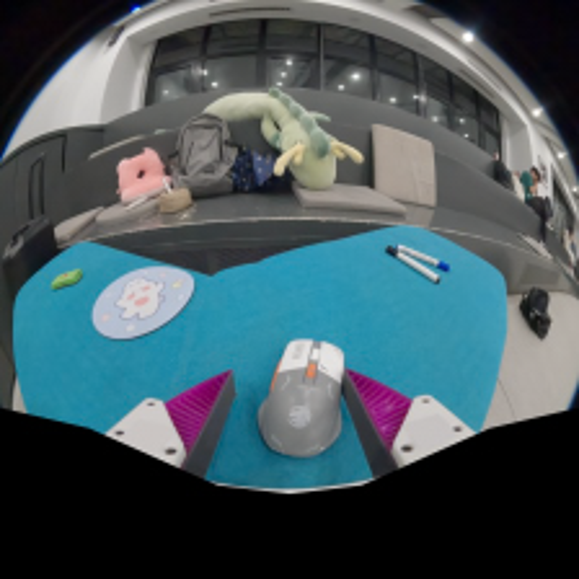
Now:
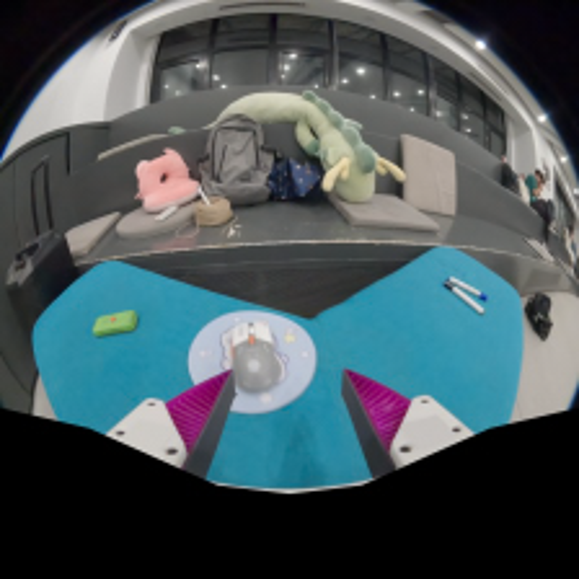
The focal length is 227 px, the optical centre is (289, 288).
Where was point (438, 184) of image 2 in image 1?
[413, 174]
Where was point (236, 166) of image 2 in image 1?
[200, 160]
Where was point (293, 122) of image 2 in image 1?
[259, 118]
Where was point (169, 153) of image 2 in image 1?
[147, 151]
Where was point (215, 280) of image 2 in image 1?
[166, 259]
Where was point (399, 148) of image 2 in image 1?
[370, 138]
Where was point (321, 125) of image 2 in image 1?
[283, 117]
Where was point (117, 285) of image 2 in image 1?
[81, 257]
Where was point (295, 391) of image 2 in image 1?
[156, 326]
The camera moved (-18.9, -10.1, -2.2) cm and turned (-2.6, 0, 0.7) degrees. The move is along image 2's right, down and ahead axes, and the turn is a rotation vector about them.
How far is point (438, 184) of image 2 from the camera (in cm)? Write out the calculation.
In image 1: (413, 174)
Lens distortion: too large to triangulate
Depth by eye ~ 108.0 cm
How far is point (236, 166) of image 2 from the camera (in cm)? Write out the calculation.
In image 1: (200, 160)
Lens distortion: too large to triangulate
Depth by eye ~ 86.8 cm
